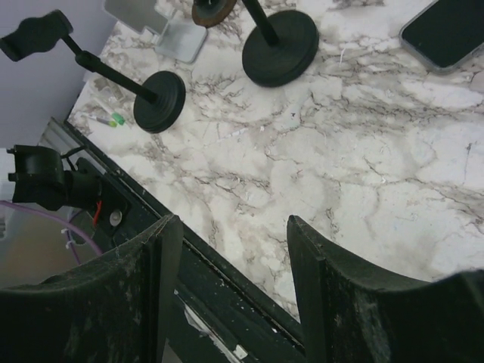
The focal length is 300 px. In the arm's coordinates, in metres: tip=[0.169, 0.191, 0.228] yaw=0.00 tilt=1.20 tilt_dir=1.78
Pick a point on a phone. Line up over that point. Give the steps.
Phone: at (444, 35)
Spot straight below the gripper: (335, 246)
Error right in the picture: about 0.139 m
Error up in the picture: about 0.208 m
Picture right, in the arm's axes = (cos(yaw), sin(yaw)) = (cos(0.00), sin(0.00)) = (1.000, 0.000)
Picture up, in the arm's axes = (-sin(yaw), cos(yaw)) = (0.000, 1.000)
Move = error right * picture right + error up * picture up = 0.139 * (1.000, 0.000) + 0.208 * (0.000, 1.000) = (0.139, 0.208) m
Target = tip + move = (0.169, 0.191) + (0.139, 0.208) = (0.308, 0.399) m
Distance to move = sqrt(0.139^2 + 0.208^2) = 0.250 m
Lined up before moving (within 0.02 m)? 0.250 >= 0.02, so no
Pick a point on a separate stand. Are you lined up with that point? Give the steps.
Separate stand: at (281, 47)
Spot straight below the gripper: (335, 246)
Error right in the picture: about -0.039 m
Error up in the picture: about 0.265 m
Picture right, in the arm's axes = (cos(yaw), sin(yaw)) = (cos(0.00), sin(0.00)) = (1.000, 0.000)
Picture up, in the arm's axes = (-sin(yaw), cos(yaw)) = (0.000, 1.000)
Move = error right * picture right + error up * picture up = -0.039 * (1.000, 0.000) + 0.265 * (0.000, 1.000) = (-0.039, 0.265) m
Target = tip + move = (0.169, 0.191) + (-0.039, 0.265) = (0.130, 0.456) m
Distance to move = sqrt((-0.039)^2 + 0.265^2) = 0.268 m
Lined up (within 0.02 m)? 0.268 >= 0.02, so no
